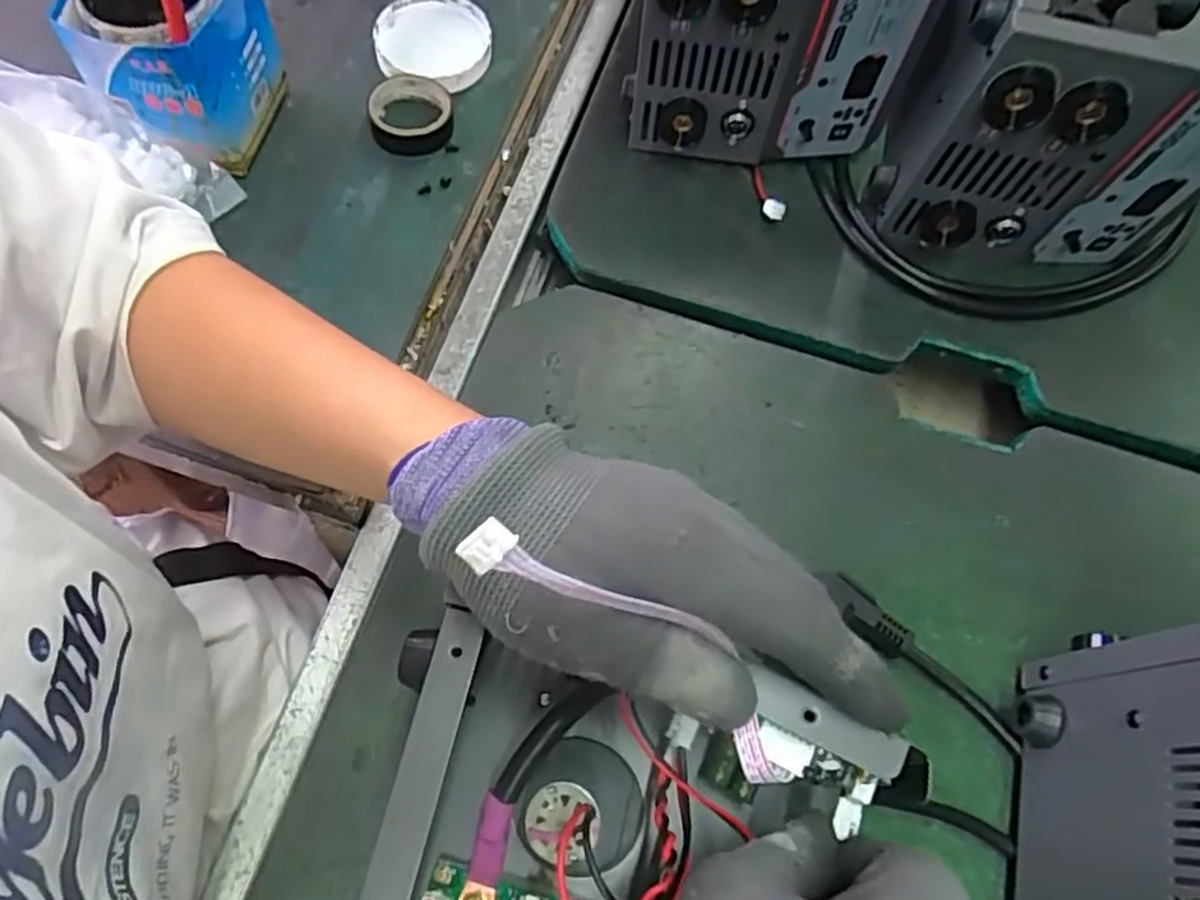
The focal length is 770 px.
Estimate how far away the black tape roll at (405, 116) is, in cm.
55.2
